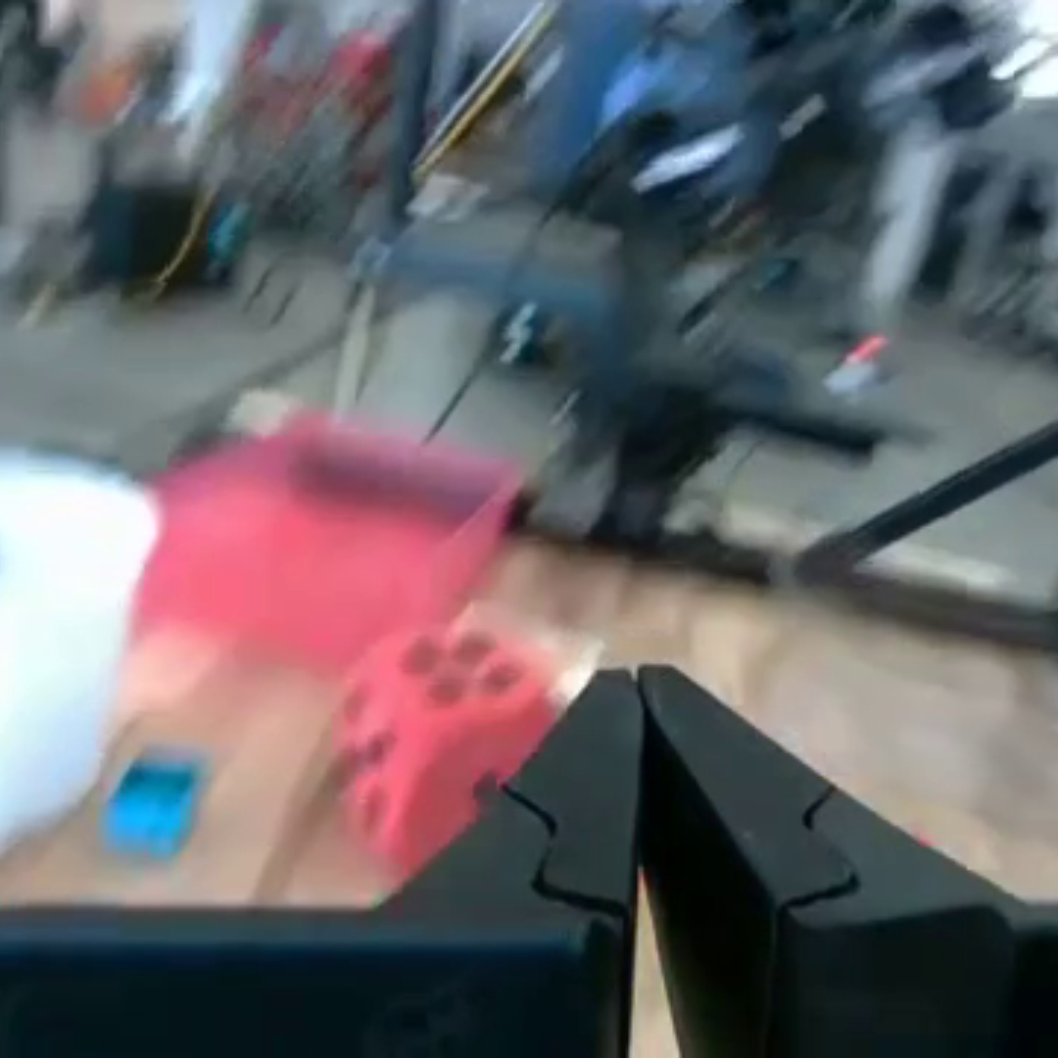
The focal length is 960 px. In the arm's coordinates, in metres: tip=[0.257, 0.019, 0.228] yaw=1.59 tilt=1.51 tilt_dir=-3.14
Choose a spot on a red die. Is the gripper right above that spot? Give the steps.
Red die: at (442, 733)
Going straight down, the gripper lands: below the picture
Gap right in the picture ≈ -0.023 m
Gap up in the picture ≈ 0.234 m
Picture right, in the arm's axes = (cos(yaw), sin(yaw)) = (cos(1.59), sin(1.59)) = (-0.019, 1.000)
Picture up, in the arm's axes = (-sin(yaw), cos(yaw)) = (-1.000, -0.019)
Move = gap right · picture right + gap up · picture up = -0.023 · (-0.019, 1.000) + 0.234 · (-1.000, -0.019) = (-0.234, -0.027) m
Goal = tip + move = (0.257, 0.019) + (-0.234, -0.027) = (0.023, -0.008) m
Distance to move = √((-0.234)² + (-0.027)²) = 0.236 m
Lined up (within 0.02 m)? 0.236 ≥ 0.02, so no
